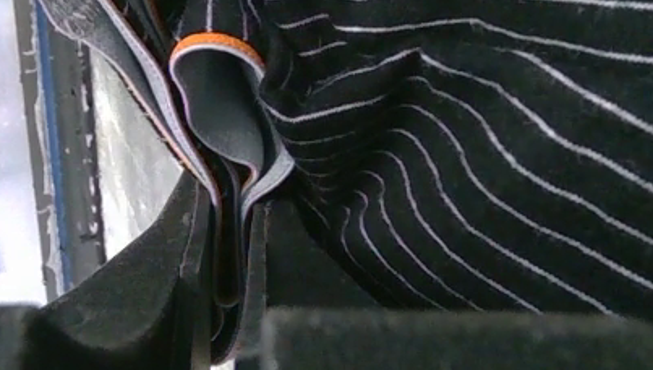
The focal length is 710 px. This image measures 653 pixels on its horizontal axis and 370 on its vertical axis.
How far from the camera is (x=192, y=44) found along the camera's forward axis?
106 millimetres

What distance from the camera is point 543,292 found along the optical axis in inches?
3.79

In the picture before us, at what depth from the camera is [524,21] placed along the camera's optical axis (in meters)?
0.09

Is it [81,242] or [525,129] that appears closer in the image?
[525,129]

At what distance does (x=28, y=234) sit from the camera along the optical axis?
1.487ft

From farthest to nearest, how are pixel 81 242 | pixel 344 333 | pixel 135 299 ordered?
pixel 81 242 → pixel 135 299 → pixel 344 333

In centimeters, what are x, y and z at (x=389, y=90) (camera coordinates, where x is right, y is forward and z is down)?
(0.9, 10.7, -1.5)

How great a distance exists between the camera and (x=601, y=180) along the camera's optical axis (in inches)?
3.41

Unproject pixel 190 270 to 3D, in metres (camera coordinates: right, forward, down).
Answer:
(-0.018, 0.093, 0.011)

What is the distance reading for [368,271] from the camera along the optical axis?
0.12 m

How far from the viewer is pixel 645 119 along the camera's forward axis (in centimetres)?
8.2

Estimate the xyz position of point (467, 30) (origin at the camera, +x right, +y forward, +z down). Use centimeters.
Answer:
(2.0, 9.9, -2.2)

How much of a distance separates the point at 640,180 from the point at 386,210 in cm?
4.2

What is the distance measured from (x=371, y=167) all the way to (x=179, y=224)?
32mm

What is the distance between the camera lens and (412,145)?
11.0cm

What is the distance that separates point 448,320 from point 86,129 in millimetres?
288

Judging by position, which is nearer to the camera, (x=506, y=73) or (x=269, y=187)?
(x=506, y=73)

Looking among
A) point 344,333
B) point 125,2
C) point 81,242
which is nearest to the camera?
point 344,333

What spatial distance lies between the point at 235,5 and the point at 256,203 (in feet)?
0.11

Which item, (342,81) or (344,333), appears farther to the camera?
(342,81)

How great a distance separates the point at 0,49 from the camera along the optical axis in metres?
0.43

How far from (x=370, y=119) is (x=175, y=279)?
4.0 centimetres

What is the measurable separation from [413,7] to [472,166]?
24mm
